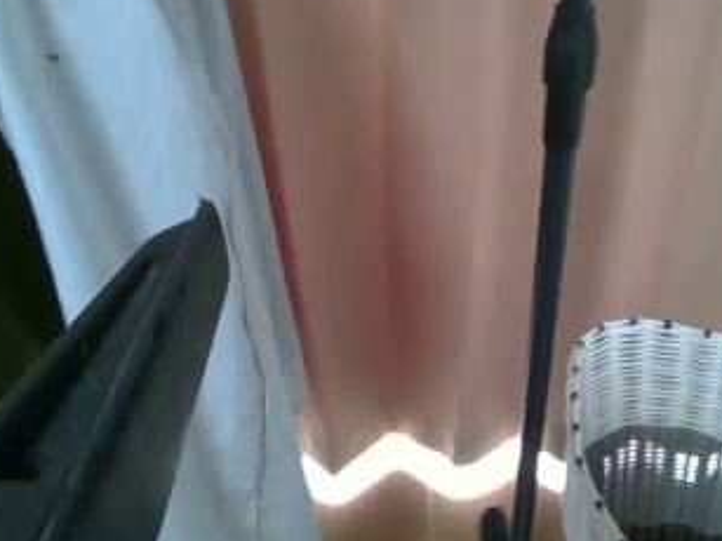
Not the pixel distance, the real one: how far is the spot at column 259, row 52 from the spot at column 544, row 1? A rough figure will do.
approximately 11 inches
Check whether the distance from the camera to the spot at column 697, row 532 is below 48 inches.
yes
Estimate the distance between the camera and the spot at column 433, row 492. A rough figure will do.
approximately 42 inches
